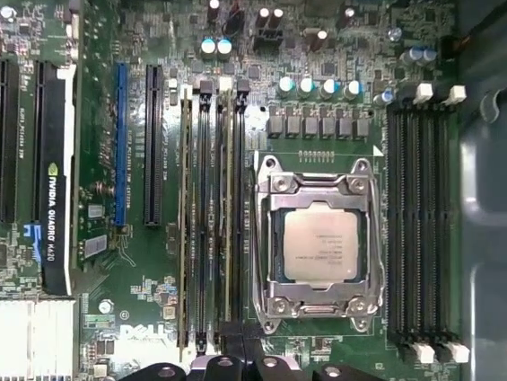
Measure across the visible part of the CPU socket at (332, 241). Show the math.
Actual span ≈ 7.6 cm
Edges: (251, 243), (379, 240)
Apparent span = √((379 - 251)² + (243 - 240)²) = 128 px
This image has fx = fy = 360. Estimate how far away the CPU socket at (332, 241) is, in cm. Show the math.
Distance = focal length · actual span / apparent span = 360 · 7.6 / 128 = 21.4 cm
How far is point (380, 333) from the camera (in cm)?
21.0
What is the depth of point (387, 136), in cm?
21.5
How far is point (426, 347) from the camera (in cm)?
19.5
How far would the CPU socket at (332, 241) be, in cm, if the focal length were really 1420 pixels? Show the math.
Distance = focal length · actual span / apparent span = 1420 · 7.6 / 128 = 84.3 cm
